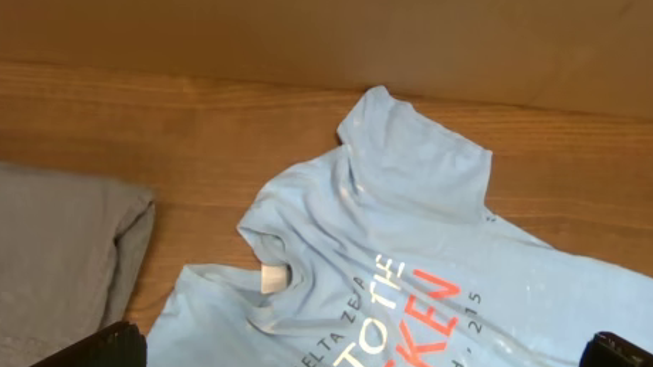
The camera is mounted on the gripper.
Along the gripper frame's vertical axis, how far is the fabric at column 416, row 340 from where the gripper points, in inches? down 11.6 inches
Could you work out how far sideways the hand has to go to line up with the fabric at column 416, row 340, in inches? right 2.1 inches
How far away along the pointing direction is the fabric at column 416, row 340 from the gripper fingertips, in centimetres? 30.1 centimetres
